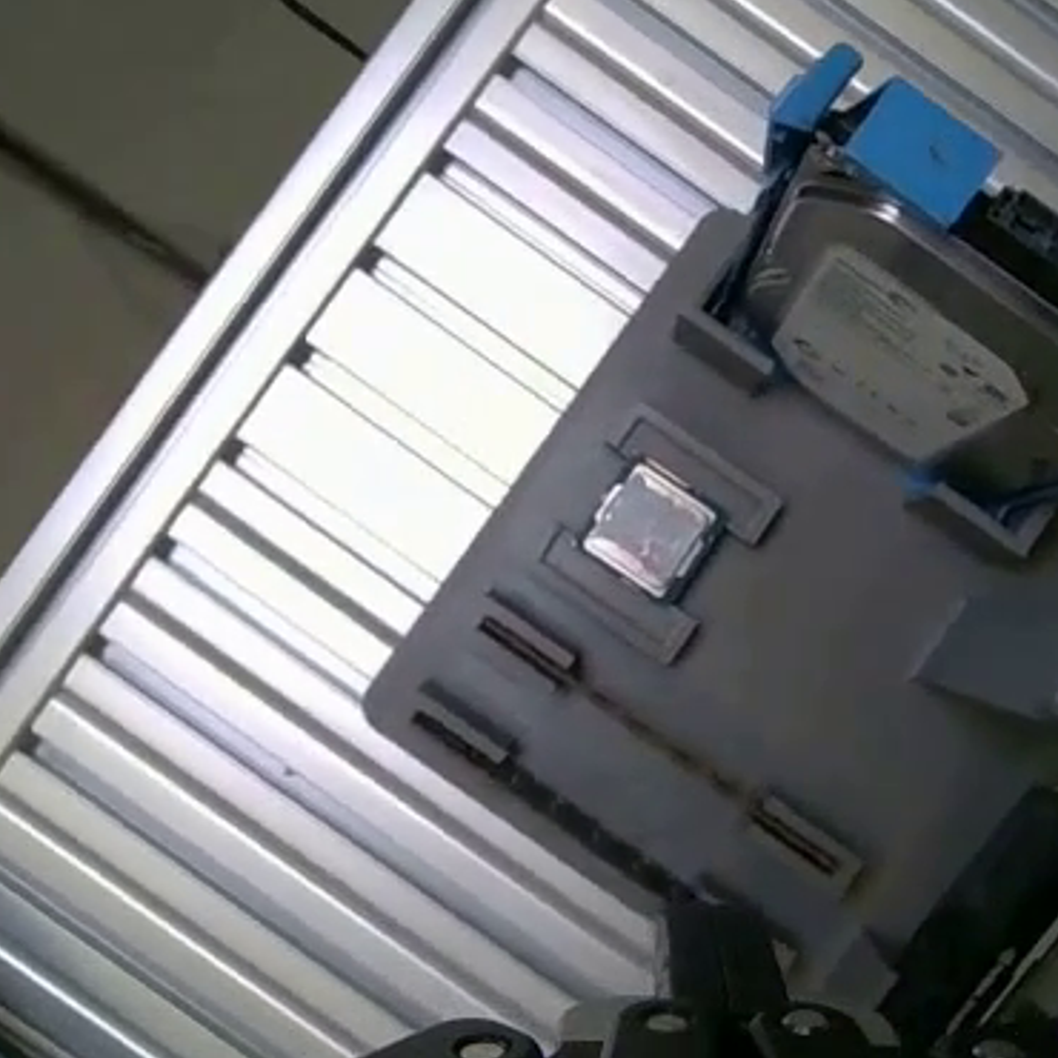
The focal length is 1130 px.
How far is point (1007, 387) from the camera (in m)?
0.26
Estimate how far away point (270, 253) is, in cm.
37.0
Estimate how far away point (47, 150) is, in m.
1.12
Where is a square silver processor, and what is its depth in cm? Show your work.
Location: (656, 527)
Opposite edges: (603, 498), (699, 562)
Size in the image = √((699 - 603)² + (562 - 498)²) = 115 px
True size ≈ 3.6 cm
Depth = focal length × true size / size in the image = 1130 × 3.6 / 115 = 35.4 cm
